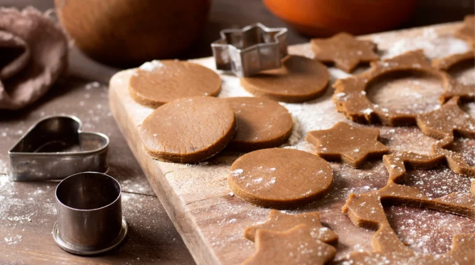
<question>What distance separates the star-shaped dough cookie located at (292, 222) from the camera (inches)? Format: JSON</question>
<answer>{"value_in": 16.9}</answer>
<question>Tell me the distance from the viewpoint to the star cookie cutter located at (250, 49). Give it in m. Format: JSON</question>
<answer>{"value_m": 0.551}</answer>
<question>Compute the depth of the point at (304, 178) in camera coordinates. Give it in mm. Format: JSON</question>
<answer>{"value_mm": 457}</answer>
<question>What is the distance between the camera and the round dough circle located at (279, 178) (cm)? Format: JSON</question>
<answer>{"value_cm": 45.7}</answer>
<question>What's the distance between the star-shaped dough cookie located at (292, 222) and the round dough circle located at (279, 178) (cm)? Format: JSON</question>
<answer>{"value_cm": 3.7}</answer>
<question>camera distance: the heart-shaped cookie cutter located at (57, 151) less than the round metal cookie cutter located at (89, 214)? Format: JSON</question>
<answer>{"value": false}</answer>
